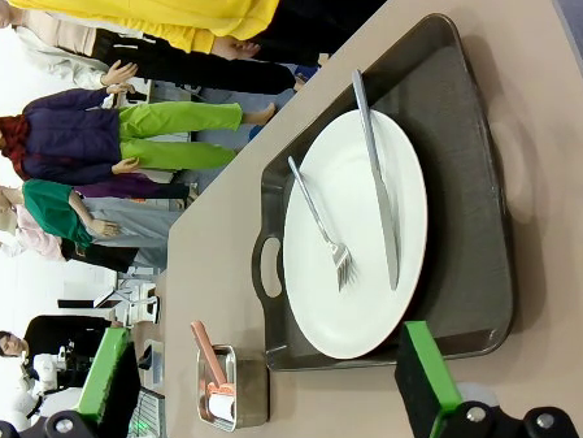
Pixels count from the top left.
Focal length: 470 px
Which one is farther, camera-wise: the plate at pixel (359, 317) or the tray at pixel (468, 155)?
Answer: the plate
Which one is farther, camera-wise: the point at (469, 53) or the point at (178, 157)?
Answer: the point at (178, 157)
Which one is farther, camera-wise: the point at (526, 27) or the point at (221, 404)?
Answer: the point at (221, 404)
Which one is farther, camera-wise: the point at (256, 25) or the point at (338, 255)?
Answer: the point at (256, 25)
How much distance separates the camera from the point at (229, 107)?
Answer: 2703 mm
